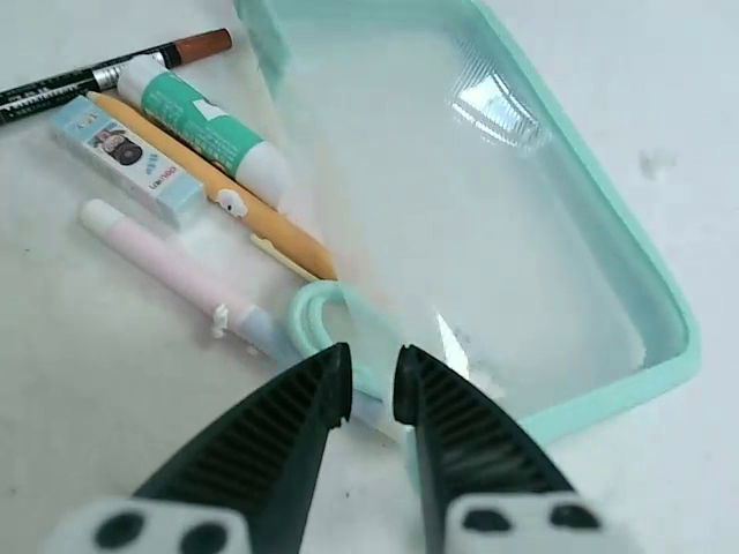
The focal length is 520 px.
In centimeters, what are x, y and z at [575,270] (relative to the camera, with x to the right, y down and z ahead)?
(8.4, -0.3, 22.6)

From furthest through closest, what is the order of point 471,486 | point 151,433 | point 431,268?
1. point 431,268
2. point 151,433
3. point 471,486

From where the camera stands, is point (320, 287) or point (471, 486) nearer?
point (471, 486)

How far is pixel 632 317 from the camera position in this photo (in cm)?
22.2

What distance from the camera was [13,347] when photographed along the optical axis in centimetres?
17.1

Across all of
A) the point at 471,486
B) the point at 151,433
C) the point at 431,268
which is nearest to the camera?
the point at 471,486

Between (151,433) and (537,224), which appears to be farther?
(537,224)

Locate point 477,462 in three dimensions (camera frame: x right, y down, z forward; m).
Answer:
(0.016, 0.031, 0.089)

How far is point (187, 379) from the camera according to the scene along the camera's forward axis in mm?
177

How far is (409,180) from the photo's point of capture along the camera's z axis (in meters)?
0.23

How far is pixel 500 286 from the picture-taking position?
0.21 m

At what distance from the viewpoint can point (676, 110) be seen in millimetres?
279

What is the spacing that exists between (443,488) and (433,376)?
36 mm

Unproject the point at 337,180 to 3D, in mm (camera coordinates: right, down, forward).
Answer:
(-19, -41, 221)

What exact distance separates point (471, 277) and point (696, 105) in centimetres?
17.7

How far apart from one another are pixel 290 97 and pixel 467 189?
8.9 cm

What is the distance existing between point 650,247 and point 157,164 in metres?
0.21

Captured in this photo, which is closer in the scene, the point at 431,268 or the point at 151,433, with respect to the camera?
the point at 151,433

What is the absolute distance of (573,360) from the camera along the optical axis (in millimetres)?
209

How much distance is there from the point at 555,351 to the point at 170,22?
223 mm

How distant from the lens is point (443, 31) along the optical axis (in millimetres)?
269

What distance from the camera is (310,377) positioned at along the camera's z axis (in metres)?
0.12

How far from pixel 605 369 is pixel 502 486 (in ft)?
0.47
